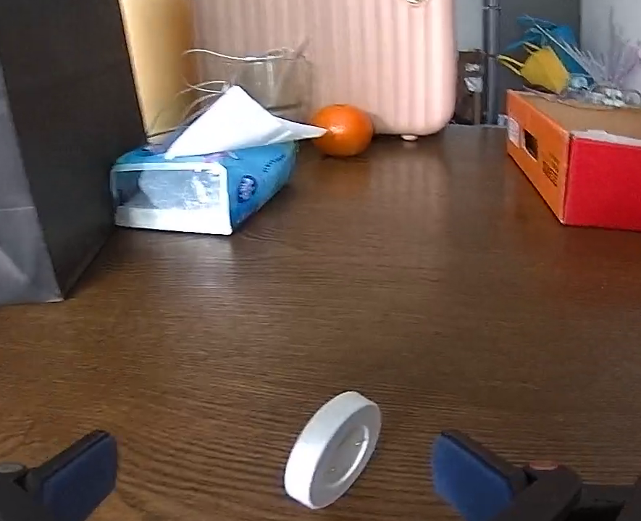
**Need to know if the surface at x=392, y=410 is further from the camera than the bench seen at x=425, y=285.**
nope

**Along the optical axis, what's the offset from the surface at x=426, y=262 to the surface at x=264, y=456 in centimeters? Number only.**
-14.5

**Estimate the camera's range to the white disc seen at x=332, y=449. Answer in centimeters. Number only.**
15.8

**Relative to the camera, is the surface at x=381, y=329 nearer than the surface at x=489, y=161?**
yep

